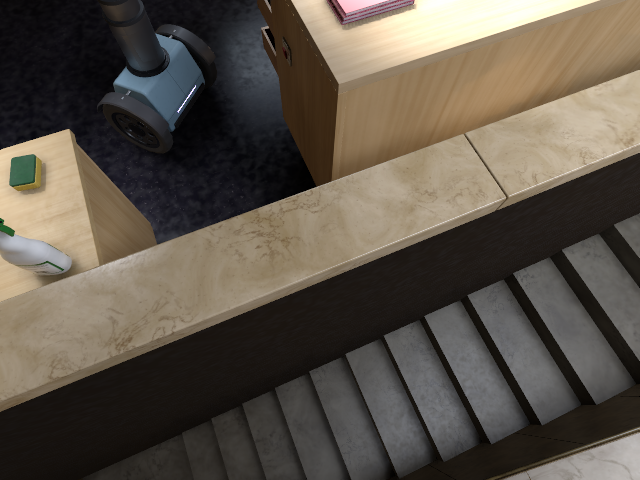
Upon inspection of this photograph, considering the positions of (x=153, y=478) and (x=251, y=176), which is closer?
(x=251, y=176)

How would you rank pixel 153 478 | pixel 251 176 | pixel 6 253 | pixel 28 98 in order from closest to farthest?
pixel 6 253, pixel 251 176, pixel 28 98, pixel 153 478

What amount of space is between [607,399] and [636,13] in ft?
8.077

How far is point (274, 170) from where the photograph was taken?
201.8 cm

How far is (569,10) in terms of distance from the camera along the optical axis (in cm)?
113.0

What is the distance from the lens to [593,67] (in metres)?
1.506

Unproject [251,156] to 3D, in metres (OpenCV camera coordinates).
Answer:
(-0.358, -0.437, 2.049)

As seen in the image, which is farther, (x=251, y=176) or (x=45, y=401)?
(x=251, y=176)

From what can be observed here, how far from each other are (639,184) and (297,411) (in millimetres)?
2982

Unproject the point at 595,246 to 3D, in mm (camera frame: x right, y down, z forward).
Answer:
(2053, 48, 2918)

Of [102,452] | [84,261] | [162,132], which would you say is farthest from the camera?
[102,452]

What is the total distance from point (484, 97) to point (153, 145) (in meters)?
1.537

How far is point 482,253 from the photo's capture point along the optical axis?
1.582 meters

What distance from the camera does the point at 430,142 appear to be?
4.952ft

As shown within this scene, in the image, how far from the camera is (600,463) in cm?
199.8

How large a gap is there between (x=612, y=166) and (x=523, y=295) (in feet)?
6.766

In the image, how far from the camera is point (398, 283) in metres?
1.416

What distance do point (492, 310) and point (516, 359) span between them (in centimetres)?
38.5

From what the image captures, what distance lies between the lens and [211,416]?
3506 millimetres

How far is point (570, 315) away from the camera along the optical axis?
2879 millimetres

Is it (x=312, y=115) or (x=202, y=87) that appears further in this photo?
(x=202, y=87)

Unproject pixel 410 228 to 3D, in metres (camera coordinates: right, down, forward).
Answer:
(0.209, -0.027, 0.905)

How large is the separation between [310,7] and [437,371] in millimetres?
2862
